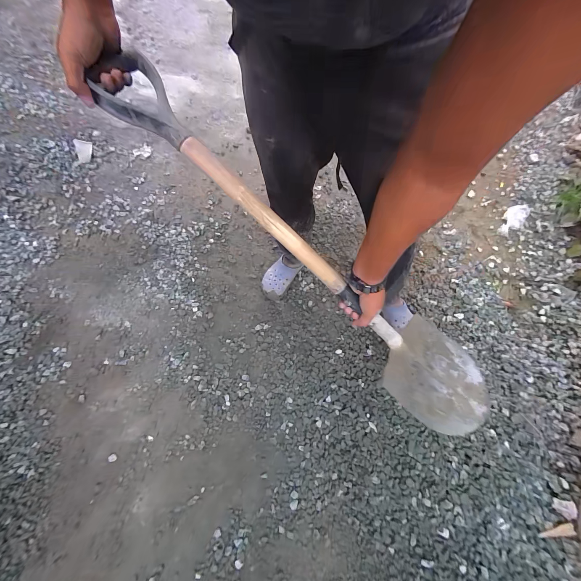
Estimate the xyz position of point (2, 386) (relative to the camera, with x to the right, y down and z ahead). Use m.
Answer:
(-0.978, 0.328, 0.864)

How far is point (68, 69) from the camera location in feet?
1.179

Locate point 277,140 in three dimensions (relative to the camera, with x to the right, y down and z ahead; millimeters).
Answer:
(-27, -317, 538)

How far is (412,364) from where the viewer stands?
24.87 inches

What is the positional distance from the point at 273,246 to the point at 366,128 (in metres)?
0.655

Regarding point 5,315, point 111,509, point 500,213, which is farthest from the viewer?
point 500,213

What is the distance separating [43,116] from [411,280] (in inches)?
74.47

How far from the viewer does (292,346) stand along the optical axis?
3.323 ft

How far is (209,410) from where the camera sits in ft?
3.061

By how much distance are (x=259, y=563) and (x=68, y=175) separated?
1.734 m

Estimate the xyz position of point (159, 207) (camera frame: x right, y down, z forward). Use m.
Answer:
(-0.616, -0.391, 1.193)

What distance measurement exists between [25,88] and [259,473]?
200.6 centimetres

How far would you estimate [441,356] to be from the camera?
2.181ft

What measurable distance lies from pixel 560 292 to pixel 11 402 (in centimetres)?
207.3

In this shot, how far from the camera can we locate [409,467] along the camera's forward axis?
0.815 metres

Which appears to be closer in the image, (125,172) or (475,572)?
(475,572)

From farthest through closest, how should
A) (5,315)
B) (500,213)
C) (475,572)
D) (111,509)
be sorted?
(500,213) > (5,315) > (111,509) > (475,572)

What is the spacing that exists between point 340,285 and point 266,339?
0.564m

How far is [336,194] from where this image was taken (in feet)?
4.014

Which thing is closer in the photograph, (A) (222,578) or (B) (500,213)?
(A) (222,578)

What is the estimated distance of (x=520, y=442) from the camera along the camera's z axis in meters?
0.789

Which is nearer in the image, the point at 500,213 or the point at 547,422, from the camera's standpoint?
the point at 547,422

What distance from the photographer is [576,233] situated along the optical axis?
1.093 meters
